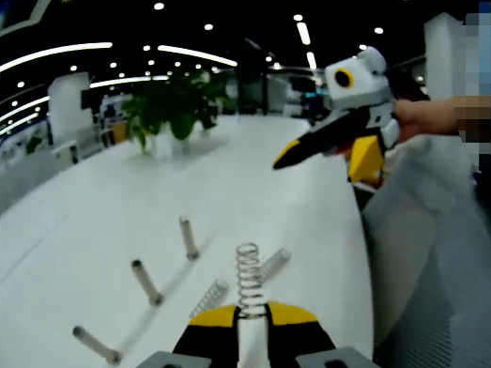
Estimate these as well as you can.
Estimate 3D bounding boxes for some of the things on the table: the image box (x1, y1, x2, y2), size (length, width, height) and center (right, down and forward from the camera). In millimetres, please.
1. metal bolt: [131, 260, 163, 306]; [15, 9, 58]; [-94, 95, 156] mm

